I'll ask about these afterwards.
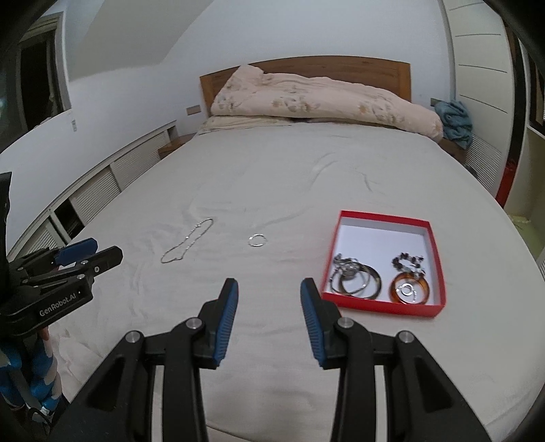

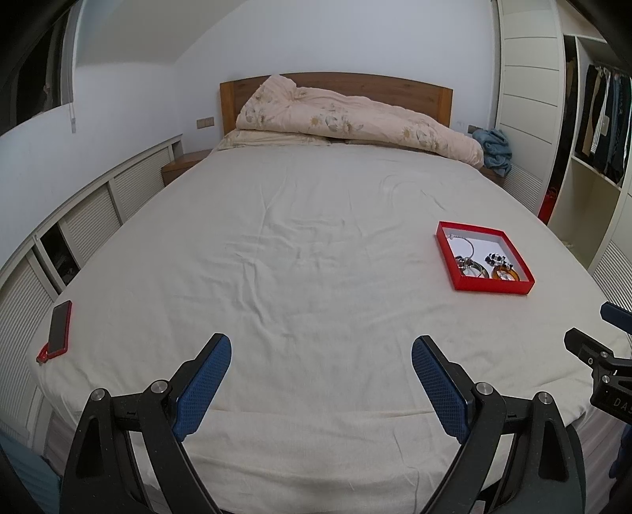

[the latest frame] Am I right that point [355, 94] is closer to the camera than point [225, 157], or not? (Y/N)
N
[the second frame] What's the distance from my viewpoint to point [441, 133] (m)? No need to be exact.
around 1.23 metres
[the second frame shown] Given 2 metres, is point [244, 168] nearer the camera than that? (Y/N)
Y
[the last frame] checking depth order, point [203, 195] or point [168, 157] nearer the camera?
point [203, 195]
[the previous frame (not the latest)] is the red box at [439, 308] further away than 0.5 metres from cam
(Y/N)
N
